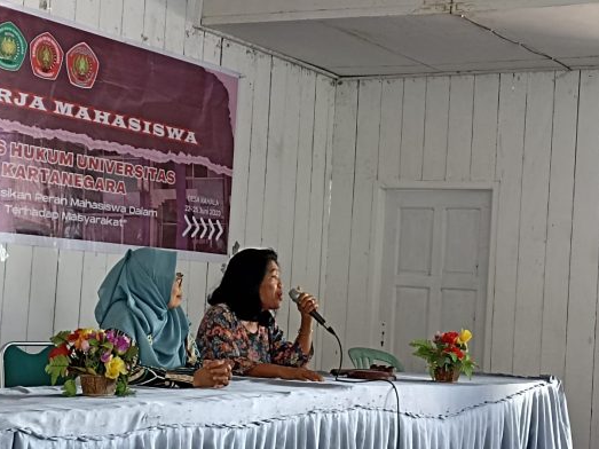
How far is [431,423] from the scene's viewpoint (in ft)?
15.5

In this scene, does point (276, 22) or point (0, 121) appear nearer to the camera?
point (0, 121)

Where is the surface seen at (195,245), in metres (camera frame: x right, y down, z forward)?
(-0.60, 0.12, 6.79)

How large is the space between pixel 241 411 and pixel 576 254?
430cm

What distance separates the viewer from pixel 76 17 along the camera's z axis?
19.2ft

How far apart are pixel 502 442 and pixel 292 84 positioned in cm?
322

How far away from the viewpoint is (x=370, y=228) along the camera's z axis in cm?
816

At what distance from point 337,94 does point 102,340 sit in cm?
496

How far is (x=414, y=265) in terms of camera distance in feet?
26.5

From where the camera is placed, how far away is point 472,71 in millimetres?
7837

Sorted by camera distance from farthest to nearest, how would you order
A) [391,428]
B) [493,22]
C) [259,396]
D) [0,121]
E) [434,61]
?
1. [434,61]
2. [493,22]
3. [0,121]
4. [391,428]
5. [259,396]

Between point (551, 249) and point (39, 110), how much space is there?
3546 mm

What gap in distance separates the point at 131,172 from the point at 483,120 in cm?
270

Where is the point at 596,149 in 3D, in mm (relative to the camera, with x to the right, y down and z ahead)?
(1870, -473, 7490)

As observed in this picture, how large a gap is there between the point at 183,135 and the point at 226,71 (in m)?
0.64

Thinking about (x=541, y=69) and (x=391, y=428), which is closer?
(x=391, y=428)

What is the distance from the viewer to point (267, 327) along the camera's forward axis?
534cm

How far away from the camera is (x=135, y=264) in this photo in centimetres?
469

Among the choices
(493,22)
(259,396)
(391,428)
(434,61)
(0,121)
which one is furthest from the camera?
(434,61)

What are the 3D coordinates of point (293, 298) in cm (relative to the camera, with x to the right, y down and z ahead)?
(-2, 31, 502)

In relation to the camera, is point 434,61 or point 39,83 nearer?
point 39,83

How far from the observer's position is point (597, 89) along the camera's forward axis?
7510mm

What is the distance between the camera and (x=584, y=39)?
6.72 m
